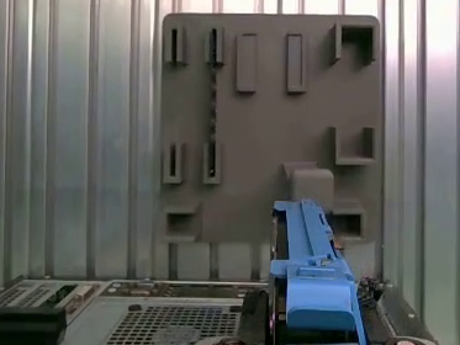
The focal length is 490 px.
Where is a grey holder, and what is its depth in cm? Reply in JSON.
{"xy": [273, 97], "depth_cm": 46.0}
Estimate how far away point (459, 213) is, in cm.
47.2
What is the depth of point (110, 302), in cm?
40.0
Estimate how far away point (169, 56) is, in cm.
44.0
